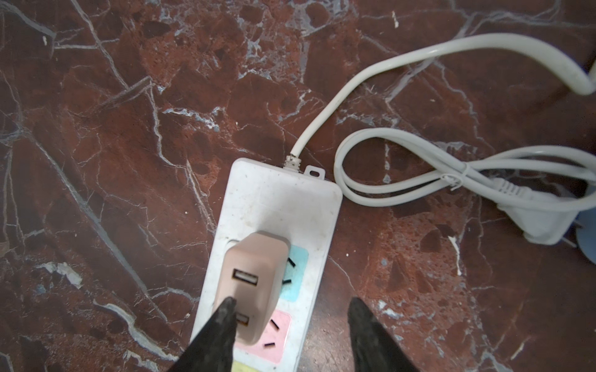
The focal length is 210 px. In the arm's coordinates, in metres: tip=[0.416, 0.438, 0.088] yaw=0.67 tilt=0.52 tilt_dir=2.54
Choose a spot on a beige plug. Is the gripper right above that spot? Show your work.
Beige plug: at (255, 267)
Going straight down, the gripper lands at: (299, 270)
Gap right in the picture ≈ -0.015 m
Gap up in the picture ≈ 0.017 m
Picture right, in the arm's axes = (cos(yaw), sin(yaw)) = (cos(0.67), sin(0.67)) = (0.784, 0.621)
Picture up, in the arm's axes = (-sin(yaw), cos(yaw)) = (-0.621, 0.784)
Move = gap right × picture right + gap up × picture up = -0.015 × (0.784, 0.621) + 0.017 × (-0.621, 0.784) = (-0.022, 0.004) m
New position = tip + move = (0.416, 0.438) + (-0.022, 0.004) = (0.394, 0.442) m
Length of the move = √((-0.022)² + 0.004²) = 0.022 m
Lined up (within 0.02 m)? 0.022 ≥ 0.02, so no
